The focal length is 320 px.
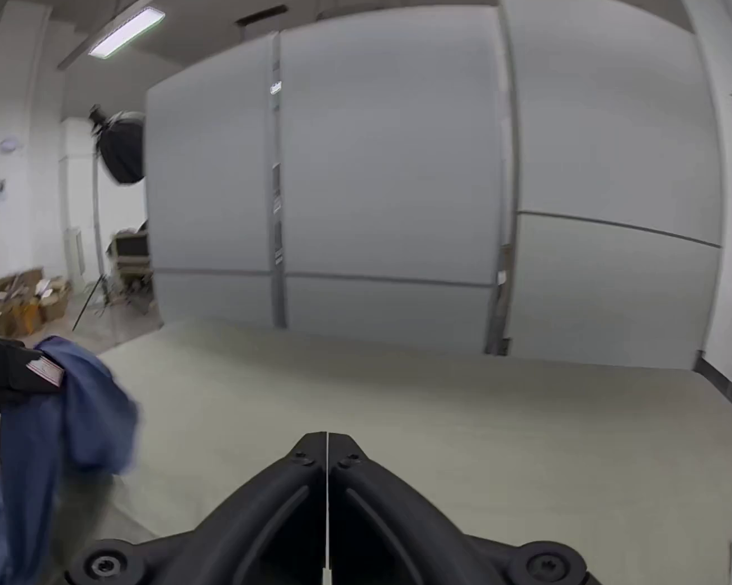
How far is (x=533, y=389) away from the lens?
71.3 cm

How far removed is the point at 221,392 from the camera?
675mm

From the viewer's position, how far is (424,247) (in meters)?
1.273

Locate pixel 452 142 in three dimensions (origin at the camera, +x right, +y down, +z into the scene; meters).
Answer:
(0.350, -0.586, 1.141)

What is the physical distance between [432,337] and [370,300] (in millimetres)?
313

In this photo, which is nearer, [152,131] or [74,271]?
[152,131]

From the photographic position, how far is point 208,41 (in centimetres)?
549.7

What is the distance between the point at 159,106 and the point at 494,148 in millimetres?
1823

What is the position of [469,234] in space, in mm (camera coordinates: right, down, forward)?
(411, -227, 1213)

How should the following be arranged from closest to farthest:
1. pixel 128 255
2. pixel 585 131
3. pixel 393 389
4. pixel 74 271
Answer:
pixel 393 389, pixel 585 131, pixel 128 255, pixel 74 271

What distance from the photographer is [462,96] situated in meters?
1.082

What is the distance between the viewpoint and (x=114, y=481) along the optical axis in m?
0.360

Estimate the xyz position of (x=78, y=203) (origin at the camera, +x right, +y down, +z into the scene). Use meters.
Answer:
(-4.786, -1.614, 3.745)

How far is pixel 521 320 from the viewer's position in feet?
3.994

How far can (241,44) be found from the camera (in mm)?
1222

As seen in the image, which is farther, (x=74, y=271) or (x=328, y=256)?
(x=74, y=271)

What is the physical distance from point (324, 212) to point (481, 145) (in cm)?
71.0

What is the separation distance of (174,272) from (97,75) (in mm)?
6117

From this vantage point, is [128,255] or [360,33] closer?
[360,33]

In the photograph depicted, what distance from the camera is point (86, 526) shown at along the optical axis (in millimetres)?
255

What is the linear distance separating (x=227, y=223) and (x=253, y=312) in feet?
1.569

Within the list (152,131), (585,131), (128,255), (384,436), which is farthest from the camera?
(128,255)

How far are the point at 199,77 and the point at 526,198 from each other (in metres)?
1.720
